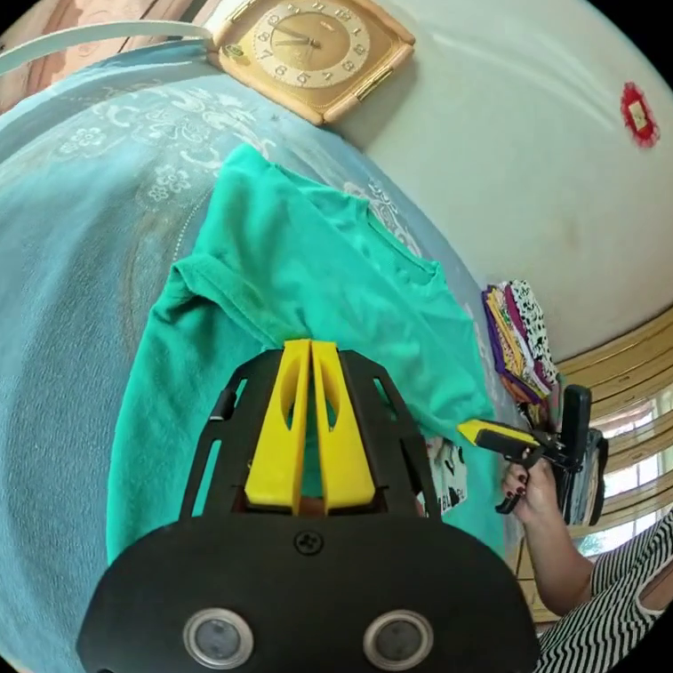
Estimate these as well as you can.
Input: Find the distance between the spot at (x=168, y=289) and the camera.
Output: approx. 15.4 cm
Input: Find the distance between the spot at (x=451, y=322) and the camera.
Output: approx. 54.0 cm
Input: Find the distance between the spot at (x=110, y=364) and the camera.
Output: approx. 11.3 cm
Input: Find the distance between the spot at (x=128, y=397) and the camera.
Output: approx. 11.2 cm
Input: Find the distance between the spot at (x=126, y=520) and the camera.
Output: approx. 8.1 cm
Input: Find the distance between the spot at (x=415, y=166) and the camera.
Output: approx. 72.6 cm
